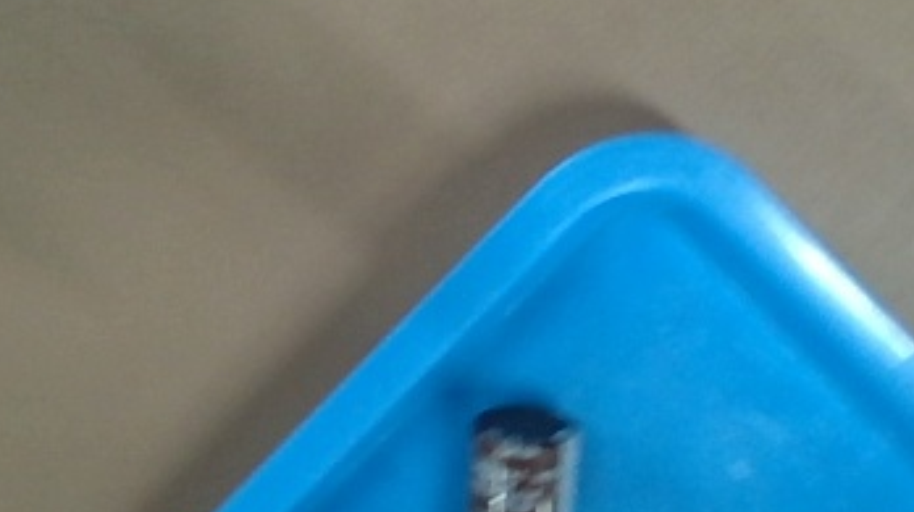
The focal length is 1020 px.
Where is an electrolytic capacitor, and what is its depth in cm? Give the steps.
Position in the image: (523, 452)
Endpoints: (471, 496), (571, 504)
Size in the image = √((571 - 471)² + (504 - 496)²) = 100 px
True size ≈ 2.7 cm
Distance from the camera = focal length × true size / size in the image = 1020 × 2.7 / 100 = 27.5 cm
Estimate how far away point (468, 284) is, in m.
0.253
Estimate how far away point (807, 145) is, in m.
0.276
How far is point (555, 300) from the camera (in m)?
0.286
